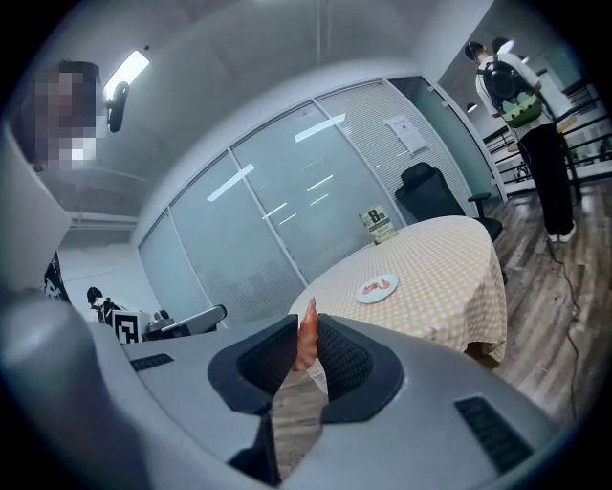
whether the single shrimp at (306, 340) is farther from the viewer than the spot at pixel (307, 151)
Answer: No
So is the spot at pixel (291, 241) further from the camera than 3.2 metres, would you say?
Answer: No
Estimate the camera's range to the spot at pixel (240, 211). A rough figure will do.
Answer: The estimated depth of the spot at pixel (240, 211) from the camera is 1.3 metres.
